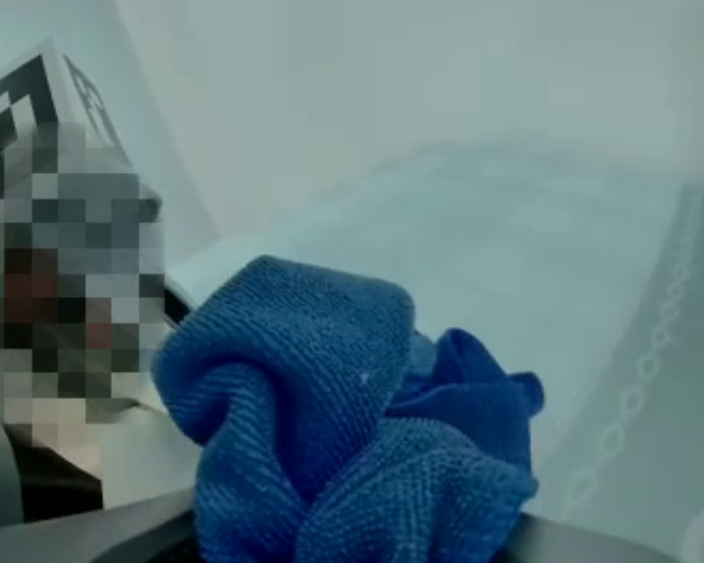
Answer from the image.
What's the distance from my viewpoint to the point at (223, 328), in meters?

About 0.078 m

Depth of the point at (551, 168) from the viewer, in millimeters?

About 381 mm

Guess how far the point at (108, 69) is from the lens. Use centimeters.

About 128.6 cm

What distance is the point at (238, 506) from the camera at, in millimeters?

About 57 mm

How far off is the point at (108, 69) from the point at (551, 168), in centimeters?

About 202.5 cm

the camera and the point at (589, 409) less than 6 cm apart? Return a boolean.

False

